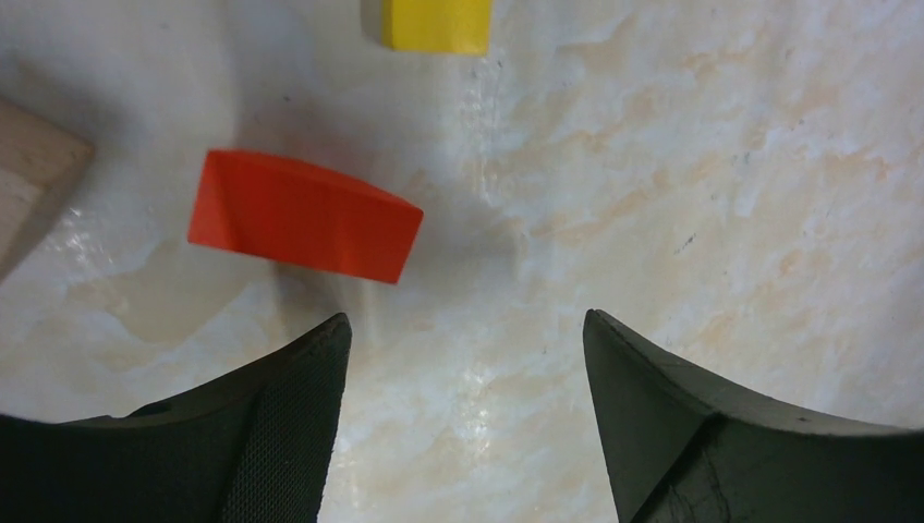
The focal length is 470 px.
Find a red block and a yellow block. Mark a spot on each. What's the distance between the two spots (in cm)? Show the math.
Red block: pixel (287, 211), depth ~ 11.2 cm
Yellow block: pixel (432, 26), depth ~ 11.4 cm
Difference in the image plane ~ 5.7 cm
Depth difference = 11.4 - 11.2 = 0.2 cm
Total distance = sqrt(difference in the image plane**2 + depth difference**2) = sqrt(5.7**2 + 0.2**2) = 5.7 cm
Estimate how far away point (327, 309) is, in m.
0.150
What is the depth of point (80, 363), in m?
0.130
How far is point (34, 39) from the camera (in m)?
0.098
